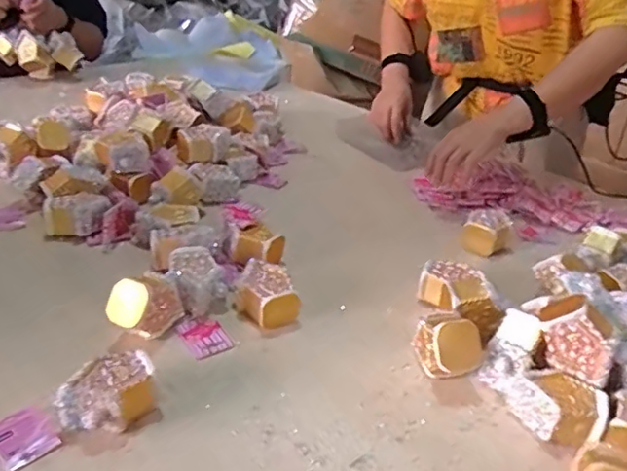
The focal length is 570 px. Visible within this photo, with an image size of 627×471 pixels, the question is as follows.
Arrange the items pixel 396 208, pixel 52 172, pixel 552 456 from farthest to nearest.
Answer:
pixel 396 208 → pixel 52 172 → pixel 552 456

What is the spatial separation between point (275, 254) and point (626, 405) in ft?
1.47

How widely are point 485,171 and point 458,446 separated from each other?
695mm

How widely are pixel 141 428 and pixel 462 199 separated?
71.3 cm

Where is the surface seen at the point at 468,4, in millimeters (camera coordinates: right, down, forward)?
(321, -478, 1184)

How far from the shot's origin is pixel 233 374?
0.63 meters

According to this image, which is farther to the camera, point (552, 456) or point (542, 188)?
point (542, 188)

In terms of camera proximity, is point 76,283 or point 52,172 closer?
point 76,283

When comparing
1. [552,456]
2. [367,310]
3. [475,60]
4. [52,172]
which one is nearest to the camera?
[552,456]

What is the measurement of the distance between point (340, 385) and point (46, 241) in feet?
1.64

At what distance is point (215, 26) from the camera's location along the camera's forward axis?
2.18 m

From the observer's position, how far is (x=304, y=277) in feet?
2.60

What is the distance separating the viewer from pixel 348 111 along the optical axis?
4.408 ft

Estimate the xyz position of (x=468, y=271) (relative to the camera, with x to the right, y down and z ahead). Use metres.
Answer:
(0.207, 0.047, 0.766)

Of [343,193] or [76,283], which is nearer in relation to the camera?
[76,283]

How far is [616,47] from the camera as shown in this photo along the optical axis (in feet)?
3.21

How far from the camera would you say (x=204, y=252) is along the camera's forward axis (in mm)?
743

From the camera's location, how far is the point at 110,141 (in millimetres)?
944

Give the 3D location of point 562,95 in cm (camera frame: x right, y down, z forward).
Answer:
(44.0, -24.7, 101.5)

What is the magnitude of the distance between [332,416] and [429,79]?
102.0 centimetres

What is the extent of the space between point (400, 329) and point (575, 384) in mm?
220

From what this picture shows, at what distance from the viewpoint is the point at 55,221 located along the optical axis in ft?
2.75

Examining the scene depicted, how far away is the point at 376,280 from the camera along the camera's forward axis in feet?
2.78
